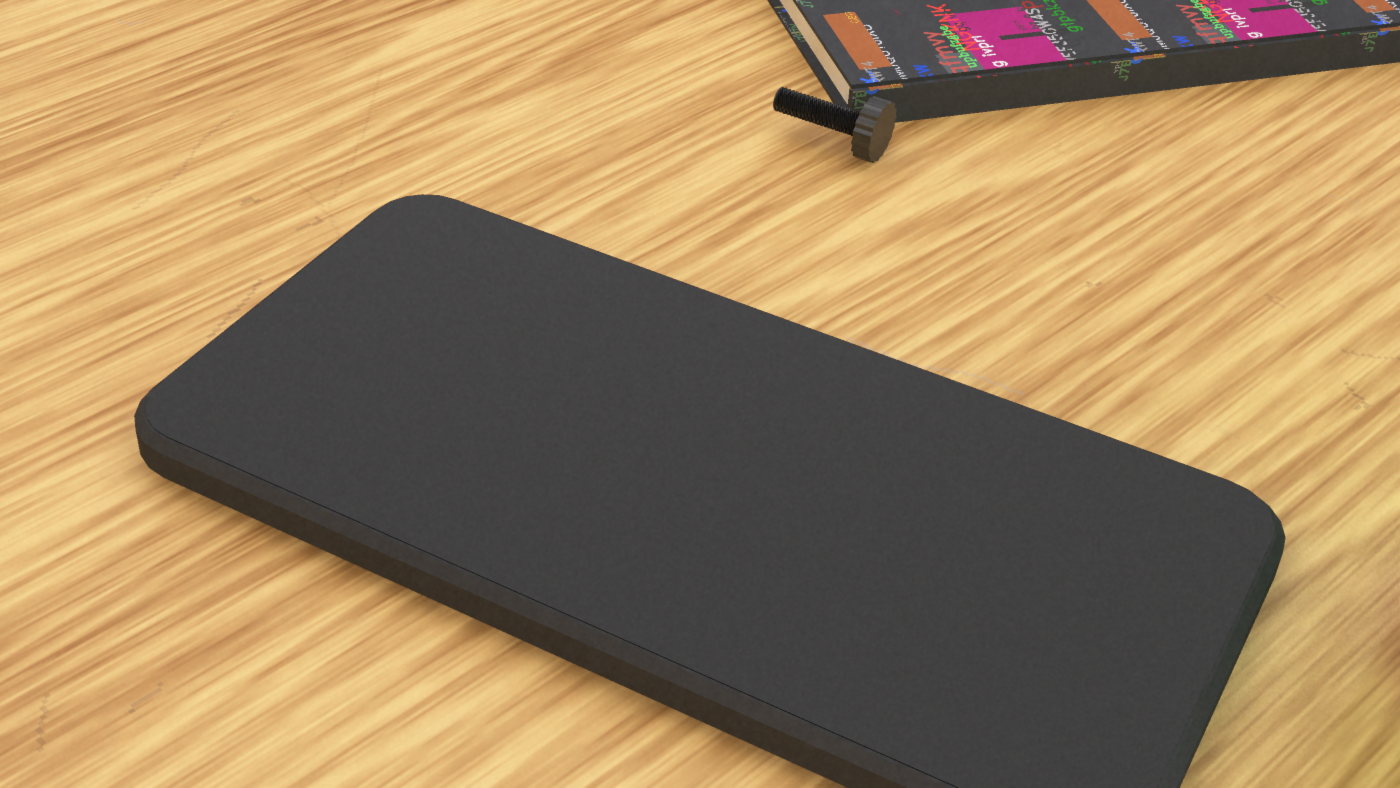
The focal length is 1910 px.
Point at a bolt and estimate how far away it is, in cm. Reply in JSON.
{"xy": [845, 120], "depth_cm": 35.9}
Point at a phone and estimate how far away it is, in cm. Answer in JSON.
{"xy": [728, 508], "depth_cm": 27.4}
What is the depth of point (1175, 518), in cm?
27.7
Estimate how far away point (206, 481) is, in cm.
27.9
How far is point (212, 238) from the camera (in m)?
0.334
